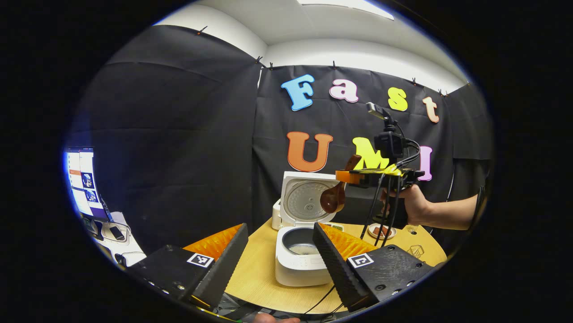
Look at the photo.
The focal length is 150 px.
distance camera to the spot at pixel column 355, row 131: 87.1 cm
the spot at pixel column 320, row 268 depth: 23.6 cm
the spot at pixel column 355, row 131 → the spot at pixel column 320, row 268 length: 91.4 cm
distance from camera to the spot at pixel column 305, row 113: 95.9 cm
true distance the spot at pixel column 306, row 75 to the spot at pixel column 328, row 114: 42.4 cm
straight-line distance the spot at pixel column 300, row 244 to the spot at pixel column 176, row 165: 72.8 cm
